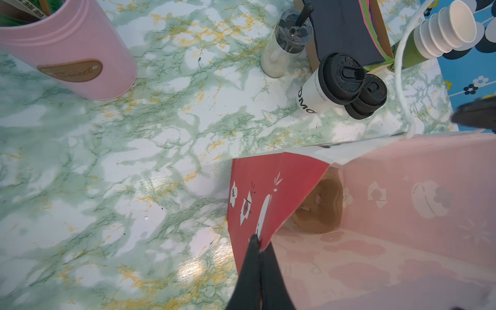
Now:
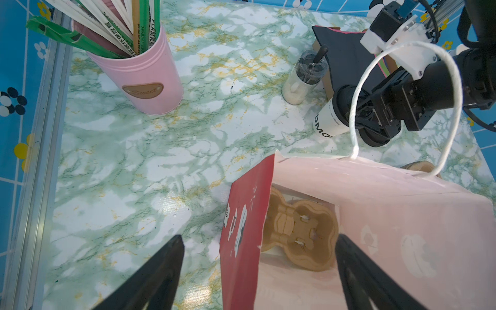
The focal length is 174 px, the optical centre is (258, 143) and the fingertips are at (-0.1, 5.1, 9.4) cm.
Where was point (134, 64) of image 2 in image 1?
[45, 34]
